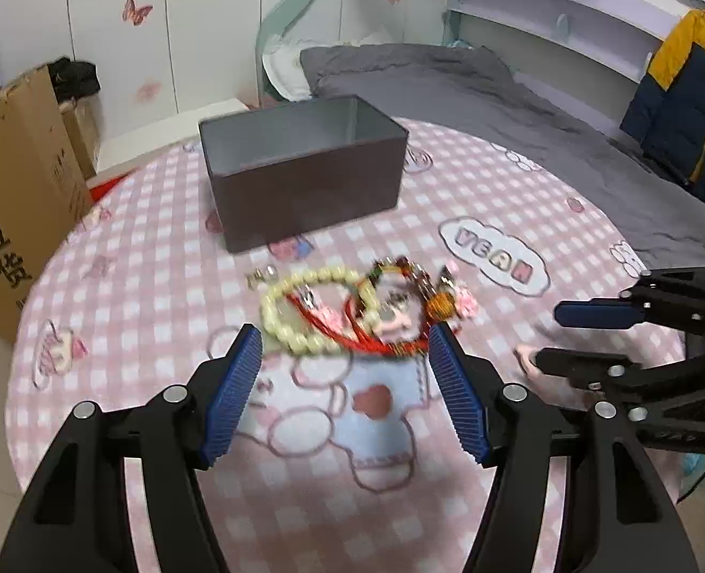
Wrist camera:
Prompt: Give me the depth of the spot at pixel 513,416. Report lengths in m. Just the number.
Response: 0.070

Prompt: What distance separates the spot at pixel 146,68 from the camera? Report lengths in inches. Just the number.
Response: 35.0

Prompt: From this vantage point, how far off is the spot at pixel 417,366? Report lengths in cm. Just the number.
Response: 18.0

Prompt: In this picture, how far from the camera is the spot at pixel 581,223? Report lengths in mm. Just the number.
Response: 274

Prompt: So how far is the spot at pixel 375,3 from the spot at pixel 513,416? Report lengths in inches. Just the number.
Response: 69.5

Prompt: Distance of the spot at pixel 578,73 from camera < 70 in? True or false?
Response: true

